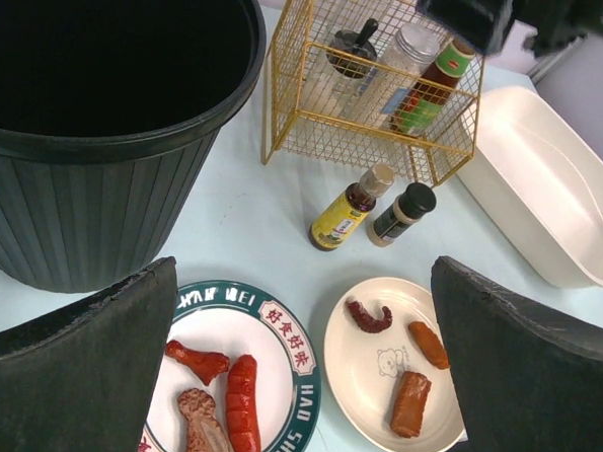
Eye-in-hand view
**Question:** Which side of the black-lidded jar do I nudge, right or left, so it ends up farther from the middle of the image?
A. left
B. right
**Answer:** A. left

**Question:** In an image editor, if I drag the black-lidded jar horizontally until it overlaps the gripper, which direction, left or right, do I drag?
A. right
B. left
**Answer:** B. left

